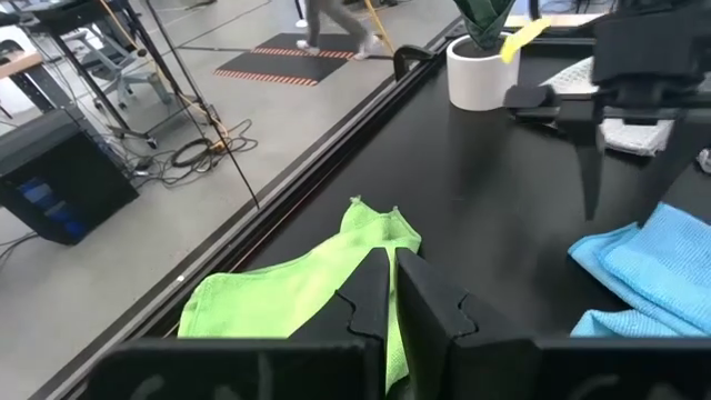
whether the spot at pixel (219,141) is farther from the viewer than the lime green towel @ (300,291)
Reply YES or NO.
YES
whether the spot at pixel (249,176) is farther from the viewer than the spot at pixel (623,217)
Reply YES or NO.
YES
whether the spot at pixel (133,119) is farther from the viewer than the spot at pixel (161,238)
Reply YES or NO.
YES
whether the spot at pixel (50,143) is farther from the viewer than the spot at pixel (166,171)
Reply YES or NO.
NO
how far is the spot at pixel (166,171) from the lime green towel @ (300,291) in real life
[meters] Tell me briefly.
Estimated: 2.3 m.
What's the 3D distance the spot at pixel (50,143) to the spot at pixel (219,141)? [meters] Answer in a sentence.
They're about 0.9 m apart.
